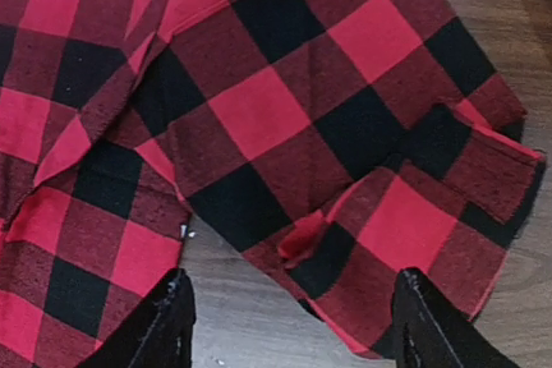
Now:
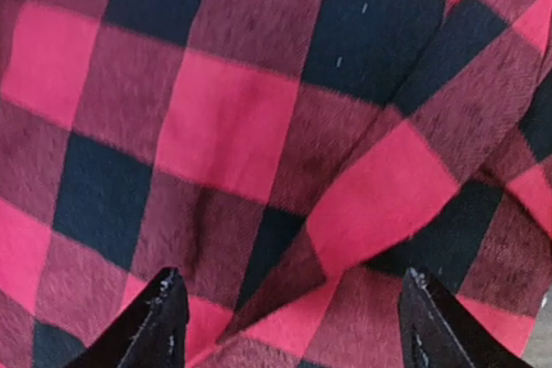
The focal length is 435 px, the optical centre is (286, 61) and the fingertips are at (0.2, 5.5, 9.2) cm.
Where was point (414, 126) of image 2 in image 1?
[79, 116]
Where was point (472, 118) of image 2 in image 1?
[100, 109]
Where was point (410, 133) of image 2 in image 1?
[78, 119]
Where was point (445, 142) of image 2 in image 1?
[88, 122]
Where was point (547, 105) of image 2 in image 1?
[153, 103]
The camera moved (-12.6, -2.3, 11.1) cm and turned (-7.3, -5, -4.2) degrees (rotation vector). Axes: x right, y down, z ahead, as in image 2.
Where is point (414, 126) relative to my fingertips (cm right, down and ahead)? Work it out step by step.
Same point in image 1: (79, 116)
Lens distortion: too large to triangulate
Depth by eye ≈ 11.2 cm
Right of the camera = (x - centre x) × depth / focal length = (414 - 286) × 11.2 / 435 = 3.3 cm
Down from the camera = (y - centre y) × depth / focal length = (126 - 61) × 11.2 / 435 = 1.7 cm
Offset = (right, down, depth) - fingertips = (3.3, 1.7, 11.2) - (0.2, 5.5, 9.2) = (3.1, -3.8, 2.0) cm
Would the fingertips close on that exact spot? no
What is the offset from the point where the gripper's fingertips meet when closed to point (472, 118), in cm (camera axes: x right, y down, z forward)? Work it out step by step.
Same point in image 1: (100, 109)
Lens distortion: too large to triangulate
Depth by eye ≈ 10.7 cm
Right of the camera ≈ 4.9 cm
Down from the camera ≈ 1.5 cm
Offset = (right, down, depth) - fingertips = (4.9, 1.5, 10.7) - (0.2, 5.5, 9.2) = (4.7, -4.0, 1.5) cm
Would the fingertips close on that exact spot? no
